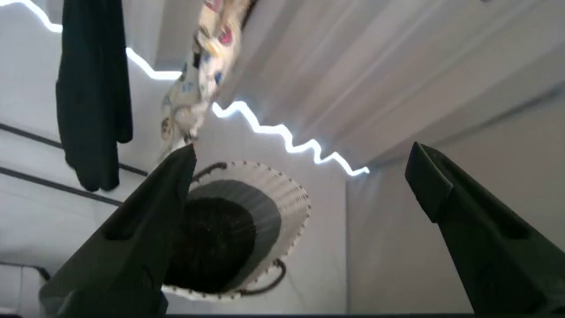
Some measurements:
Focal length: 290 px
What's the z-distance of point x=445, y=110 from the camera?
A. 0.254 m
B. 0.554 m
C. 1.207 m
C.

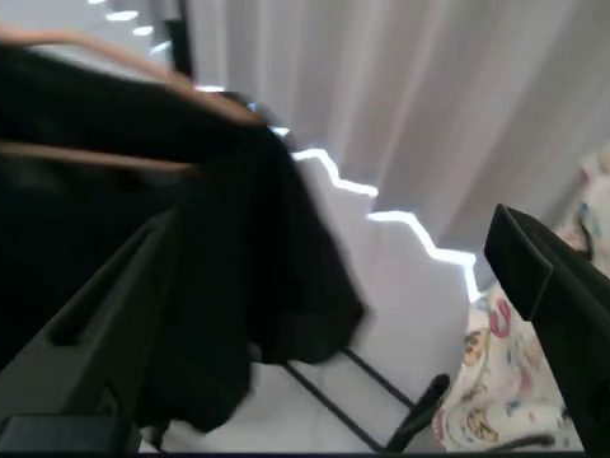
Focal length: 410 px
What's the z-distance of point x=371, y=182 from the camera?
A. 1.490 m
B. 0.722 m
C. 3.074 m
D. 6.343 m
A.

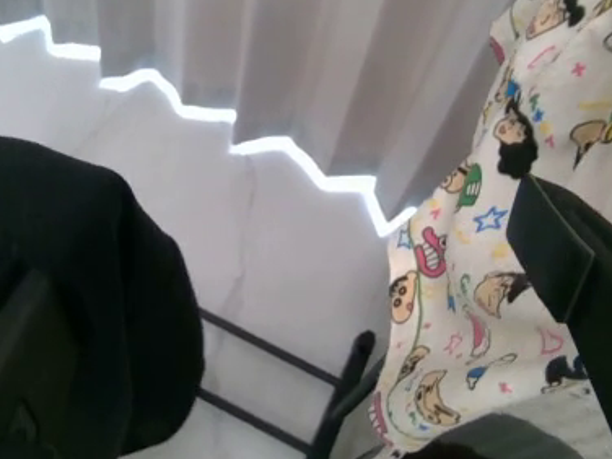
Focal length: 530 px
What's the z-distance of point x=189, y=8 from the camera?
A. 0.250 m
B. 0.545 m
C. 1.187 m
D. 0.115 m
C.

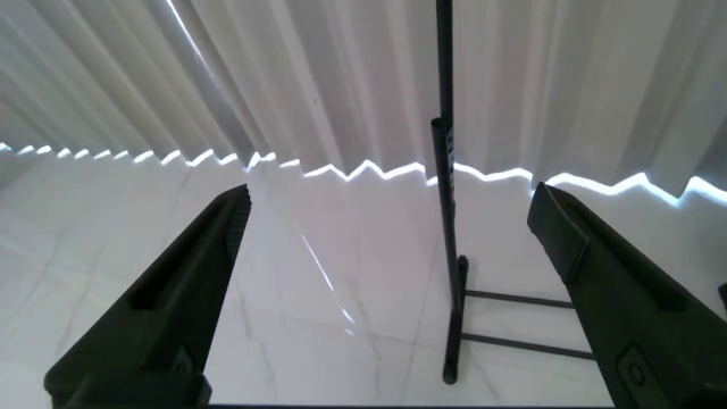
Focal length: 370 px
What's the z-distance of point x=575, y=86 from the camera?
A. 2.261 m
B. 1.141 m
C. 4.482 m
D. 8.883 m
B.

